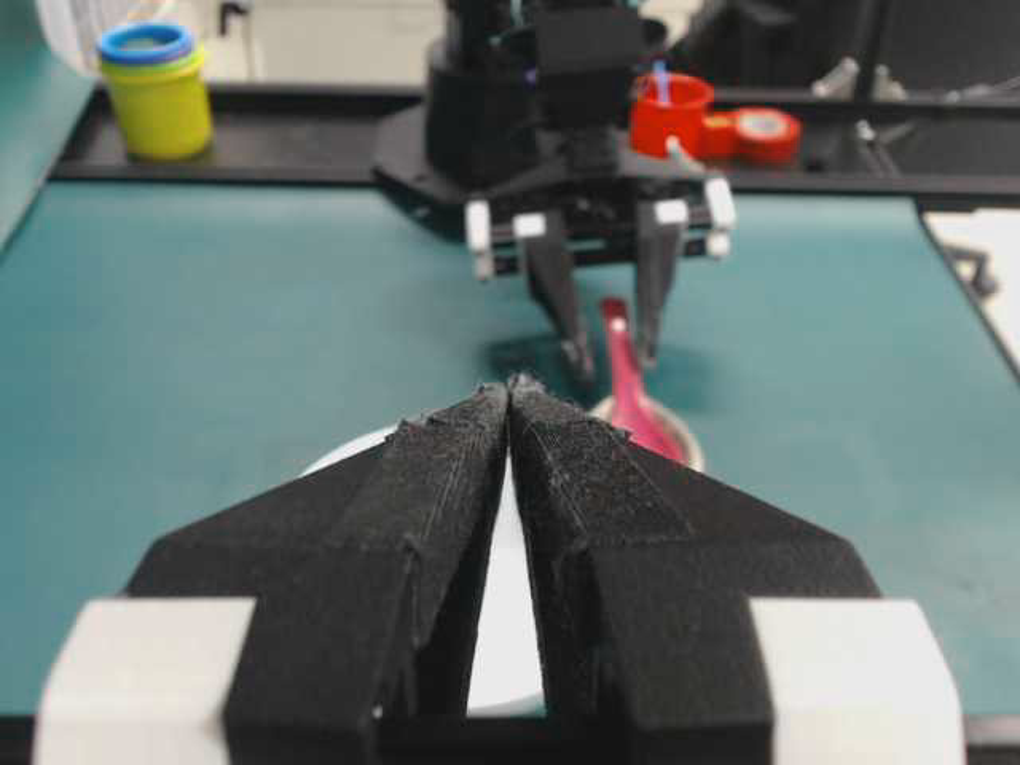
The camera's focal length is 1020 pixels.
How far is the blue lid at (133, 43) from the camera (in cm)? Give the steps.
Actual size ≈ 6.2 cm
Opposite edges: (97, 46), (191, 40)
Size in pixels = sqrt((191 - 97)^2 + (46 - 40)^2) = 94 px
Distance = focal length * actual size / size in pixels = 1020 * 6.2 / 94 = 67.3 cm
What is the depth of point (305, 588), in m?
0.06
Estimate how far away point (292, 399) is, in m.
0.52
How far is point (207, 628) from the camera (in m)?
0.06
